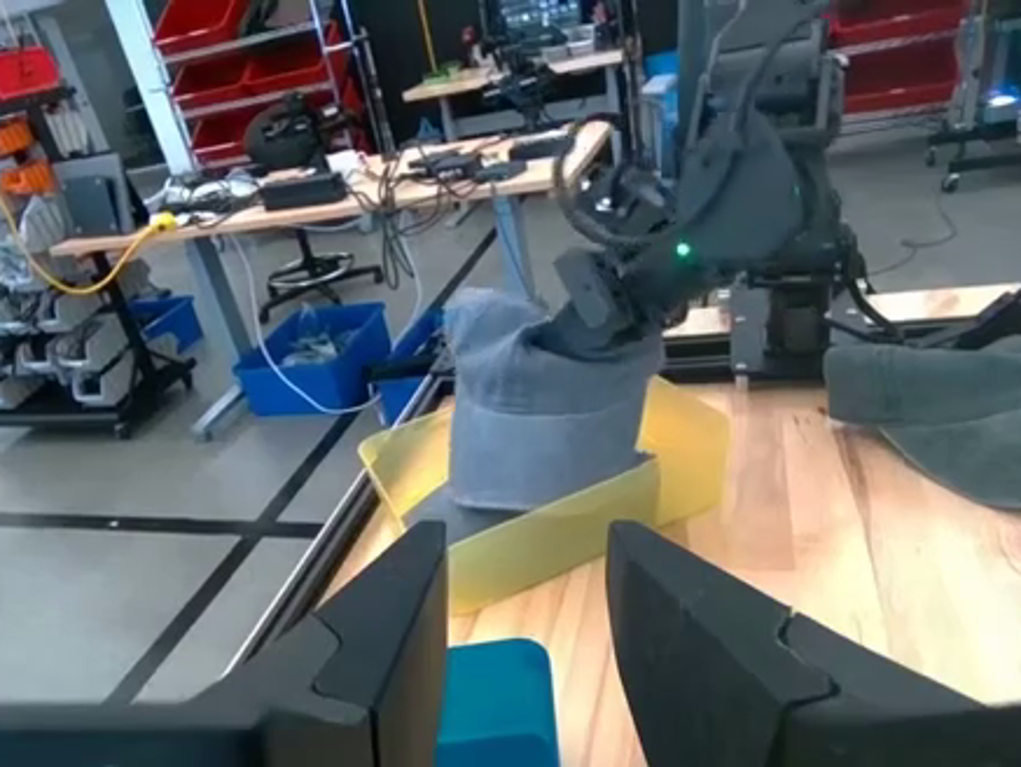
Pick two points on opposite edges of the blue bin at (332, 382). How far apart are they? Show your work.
Real size ≈ 61.3 cm
Edges: (234, 370), (389, 351)
Apparent size = sqrt((389 - 234)^2 + (370 - 351)^2) = 156 px
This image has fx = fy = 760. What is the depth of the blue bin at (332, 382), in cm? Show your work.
Depth = focal length * real size / apparent size = 760 * 61.3 / 156 = 298.6 cm
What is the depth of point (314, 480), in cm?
246.0
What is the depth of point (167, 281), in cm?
398.2
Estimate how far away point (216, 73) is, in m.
4.826
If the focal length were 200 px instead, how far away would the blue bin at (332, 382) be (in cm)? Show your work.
Depth = focal length * real size / apparent size = 200 * 61.3 / 156 = 78.6 cm
